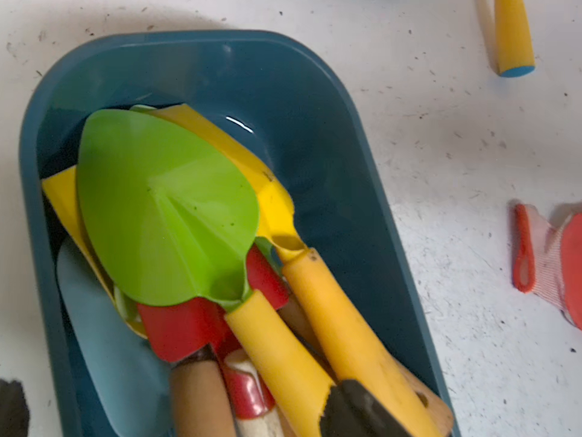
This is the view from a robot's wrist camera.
Which lies at the greater depth: the green-bladed shovel at pixel x=167, y=213 or the point at x=428, y=205?
The point at x=428, y=205
how much deeper in the frame is the point at x=321, y=120 than the point at x=429, y=421
Report lengths in centimeters.
6.0 cm
How far from the camera would you say the point at x=564, y=312 is in centimeters?
41.7 cm
